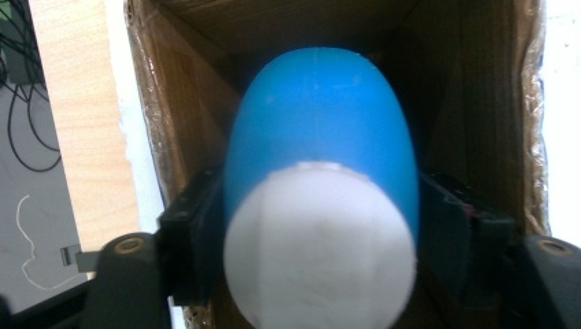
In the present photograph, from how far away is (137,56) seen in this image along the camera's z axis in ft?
0.258

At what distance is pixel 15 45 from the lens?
3.393ft

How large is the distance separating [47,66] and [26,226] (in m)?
1.308

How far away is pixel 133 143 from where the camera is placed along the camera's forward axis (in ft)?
0.888

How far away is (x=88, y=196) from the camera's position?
297 mm

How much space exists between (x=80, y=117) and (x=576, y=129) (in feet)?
1.348

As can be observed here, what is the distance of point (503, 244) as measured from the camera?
0.066 meters

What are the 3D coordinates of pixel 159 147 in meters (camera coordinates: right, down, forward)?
(-0.038, -0.005, 0.086)

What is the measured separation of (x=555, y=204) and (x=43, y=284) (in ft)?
5.451

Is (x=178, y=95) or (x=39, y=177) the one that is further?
(x=39, y=177)

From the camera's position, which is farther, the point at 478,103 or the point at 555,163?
the point at 555,163

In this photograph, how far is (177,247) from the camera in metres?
0.068

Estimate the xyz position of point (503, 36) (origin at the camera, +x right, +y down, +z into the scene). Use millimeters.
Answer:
(53, -31, 72)

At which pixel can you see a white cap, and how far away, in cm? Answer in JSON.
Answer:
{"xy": [318, 250], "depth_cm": 5.9}

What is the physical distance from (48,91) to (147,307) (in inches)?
12.79

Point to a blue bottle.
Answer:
[322,144]

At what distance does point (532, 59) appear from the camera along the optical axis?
0.218 ft

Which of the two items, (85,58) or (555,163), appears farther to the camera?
(85,58)

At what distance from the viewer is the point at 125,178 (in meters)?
0.283
